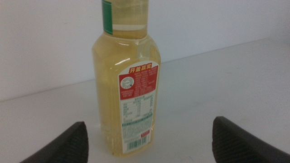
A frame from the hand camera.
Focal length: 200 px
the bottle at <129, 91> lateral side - left
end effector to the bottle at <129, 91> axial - 3.0 in
